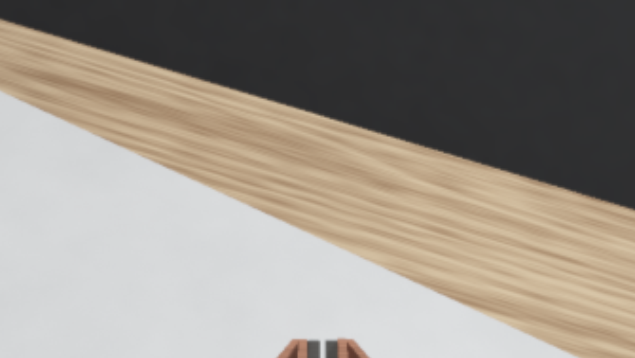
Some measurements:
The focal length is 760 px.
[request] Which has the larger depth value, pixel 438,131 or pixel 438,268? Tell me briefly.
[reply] That would be pixel 438,131.
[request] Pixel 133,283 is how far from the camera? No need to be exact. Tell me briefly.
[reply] Around 28 cm.
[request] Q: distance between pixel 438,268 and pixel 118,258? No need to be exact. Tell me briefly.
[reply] It's about 13 cm.
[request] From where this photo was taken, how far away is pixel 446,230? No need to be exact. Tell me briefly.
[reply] Depth: 34 cm.
